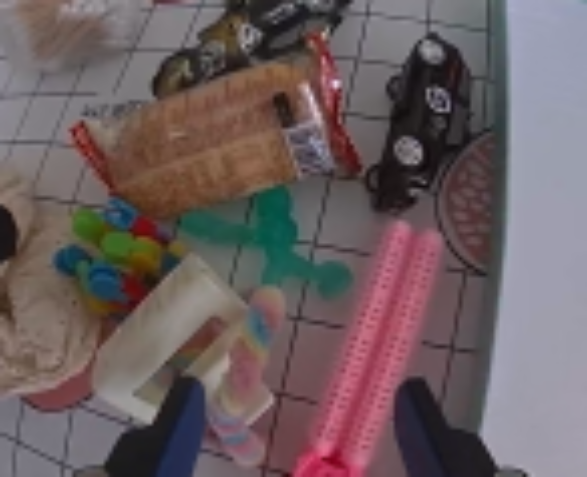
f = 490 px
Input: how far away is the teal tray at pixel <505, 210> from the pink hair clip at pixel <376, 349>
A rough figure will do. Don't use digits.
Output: eight centimetres
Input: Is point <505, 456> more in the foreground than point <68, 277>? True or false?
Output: true
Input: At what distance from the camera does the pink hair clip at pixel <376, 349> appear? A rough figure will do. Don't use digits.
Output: sixteen centimetres
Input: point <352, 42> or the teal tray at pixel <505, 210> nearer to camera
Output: the teal tray at pixel <505, 210>
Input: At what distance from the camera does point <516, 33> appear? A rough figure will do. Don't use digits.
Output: twenty-two centimetres
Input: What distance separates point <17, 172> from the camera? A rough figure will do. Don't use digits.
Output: twenty-one centimetres
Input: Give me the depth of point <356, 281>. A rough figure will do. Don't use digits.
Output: eighteen centimetres
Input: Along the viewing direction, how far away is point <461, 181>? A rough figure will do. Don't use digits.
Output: nineteen centimetres
